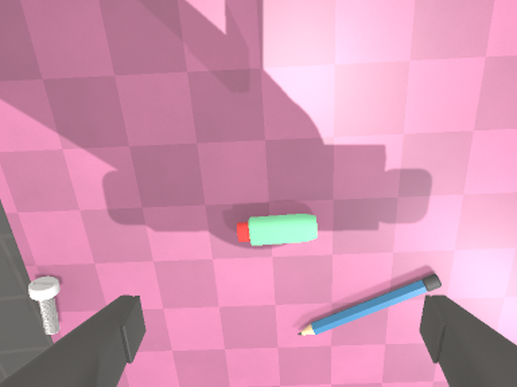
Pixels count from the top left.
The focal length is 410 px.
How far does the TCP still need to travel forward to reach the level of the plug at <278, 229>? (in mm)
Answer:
About 68 mm, forward only.
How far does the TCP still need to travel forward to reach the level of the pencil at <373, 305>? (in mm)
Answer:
About 71 mm, forward only.
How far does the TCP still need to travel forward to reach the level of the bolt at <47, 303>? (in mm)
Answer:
About 68 mm, forward only.
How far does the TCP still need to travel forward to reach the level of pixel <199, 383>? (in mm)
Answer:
About 79 mm, forward only.
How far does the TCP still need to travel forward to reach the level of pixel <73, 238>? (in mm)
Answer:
About 78 mm, forward only.
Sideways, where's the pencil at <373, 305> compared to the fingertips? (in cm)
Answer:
Something like 5.3 cm to the right.
